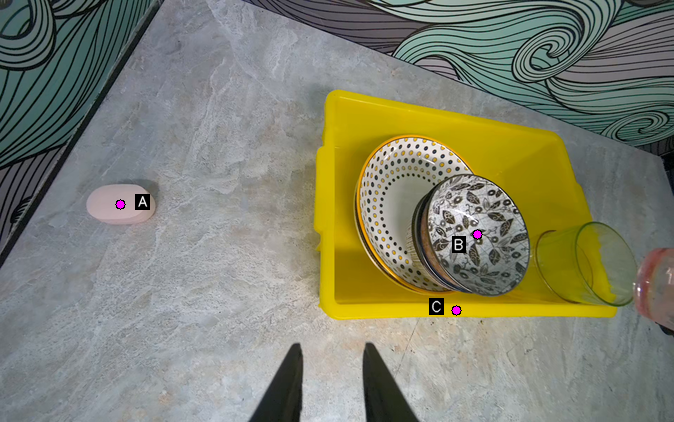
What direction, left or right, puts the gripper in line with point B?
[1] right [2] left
[1]
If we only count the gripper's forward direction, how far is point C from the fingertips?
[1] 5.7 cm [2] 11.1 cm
[2]
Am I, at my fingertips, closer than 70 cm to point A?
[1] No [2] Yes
[2]
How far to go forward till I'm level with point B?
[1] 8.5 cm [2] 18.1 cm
[2]
